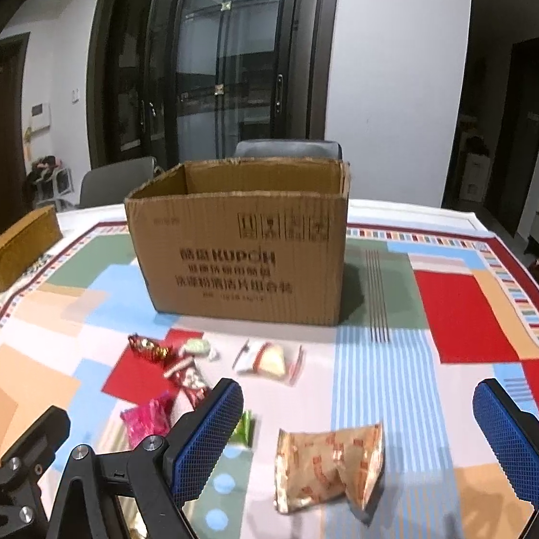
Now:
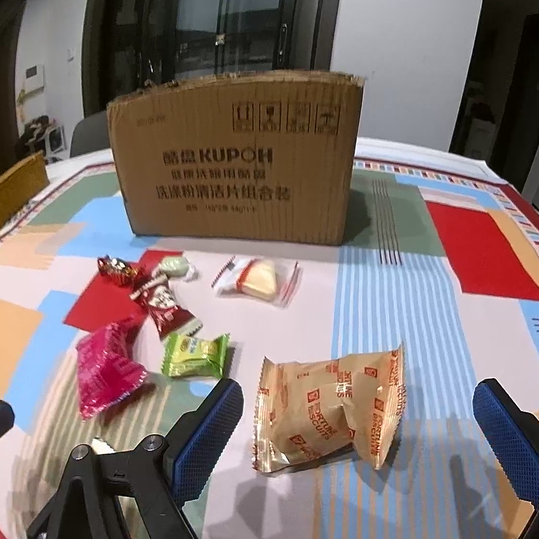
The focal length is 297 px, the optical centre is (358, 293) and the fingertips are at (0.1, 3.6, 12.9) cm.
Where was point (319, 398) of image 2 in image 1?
[321, 462]
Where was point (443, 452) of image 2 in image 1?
[419, 495]
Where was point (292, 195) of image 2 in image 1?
[293, 288]
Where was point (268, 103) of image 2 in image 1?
[268, 215]
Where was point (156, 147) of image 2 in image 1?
[173, 244]
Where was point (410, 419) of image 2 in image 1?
[391, 472]
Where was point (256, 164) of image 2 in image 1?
[262, 264]
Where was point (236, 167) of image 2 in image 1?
[244, 266]
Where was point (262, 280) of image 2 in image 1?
[274, 364]
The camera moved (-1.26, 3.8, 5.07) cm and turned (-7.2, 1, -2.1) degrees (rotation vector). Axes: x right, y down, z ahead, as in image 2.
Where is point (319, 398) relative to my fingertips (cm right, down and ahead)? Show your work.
In image 1: (321, 462)
Lens distortion: too large to triangulate
Estimated depth ≈ 12.7 cm
Right of the camera ≈ -1.7 cm
Down from the camera ≈ 4.7 cm
Offset = (right, down, depth) − fingertips = (-1.7, 4.7, 12.7) − (0.1, 3.6, 12.9) = (-1.8, 1.1, -0.2) cm
If I closed now, would that point be between the fingertips? yes
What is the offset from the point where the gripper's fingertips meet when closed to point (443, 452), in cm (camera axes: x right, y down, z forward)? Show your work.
In image 1: (419, 495)
Lens distortion: large, but it has little effect on this depth
With the camera's turn undone = (419, 495) rotated by (7.2, -1, 2.1) degrees = (403, 446)
Parallax in x = 403 − 443 = -40 px
Pixels from centre = 403 − 358 = 45 px
Depth = (focal length × move right − pixels from centre × move ahead) ÷ parallax = (297 × (-1.26) − 45 × 5.07) ÷ (-40) = (-374.22 − 228.15) ÷ (-40) = -602.37 ÷ (-40) = 15.1 cm
Right of the camera ≈ 5.0 cm
Down from the camera ≈ 9.3 cm
Offset = (right, down, depth) − fingertips = (5.0, 9.3, 15.1) − (0.1, 3.6, 12.9) = (4.9, 5.7, 2.2) cm
If I closed now, would that point be between the fingertips? no
